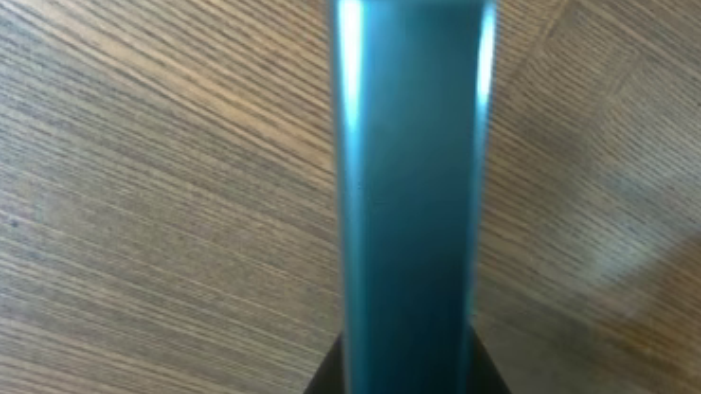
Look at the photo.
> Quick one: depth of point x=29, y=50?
Approximately 7.4 in.
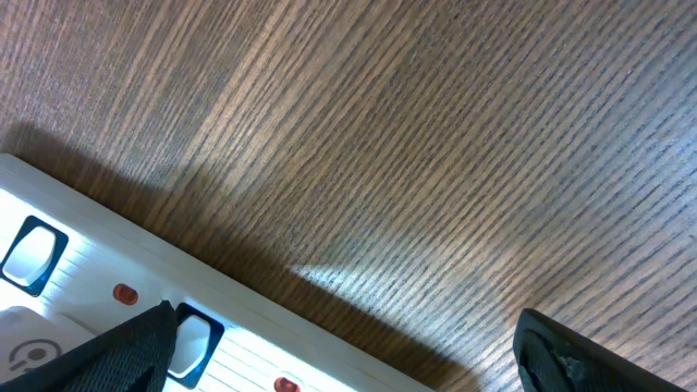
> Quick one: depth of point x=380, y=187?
Approximately 4.0 in.
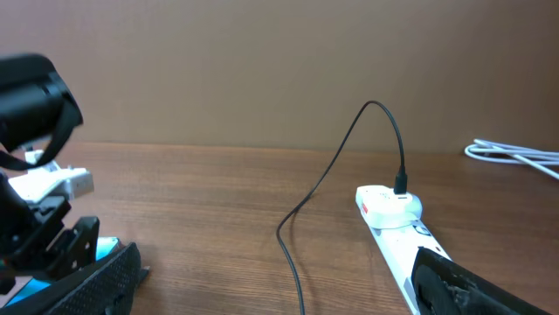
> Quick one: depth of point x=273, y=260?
Approximately 13.3 in.
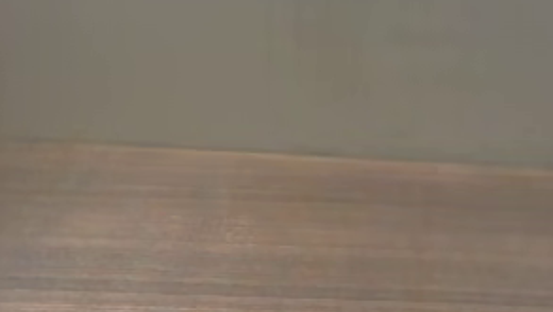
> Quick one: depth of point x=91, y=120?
Approximately 25.8 in.
